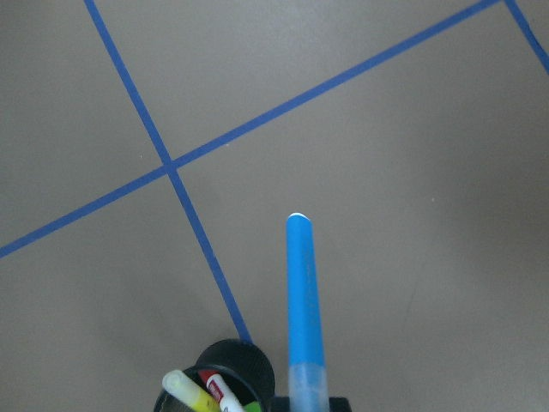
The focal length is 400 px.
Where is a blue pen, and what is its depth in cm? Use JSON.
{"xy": [307, 382], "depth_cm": 14.3}
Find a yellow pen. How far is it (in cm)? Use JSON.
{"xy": [177, 384], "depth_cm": 28.4}
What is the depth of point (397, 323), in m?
0.386
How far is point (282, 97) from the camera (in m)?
0.416
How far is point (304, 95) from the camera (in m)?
0.415
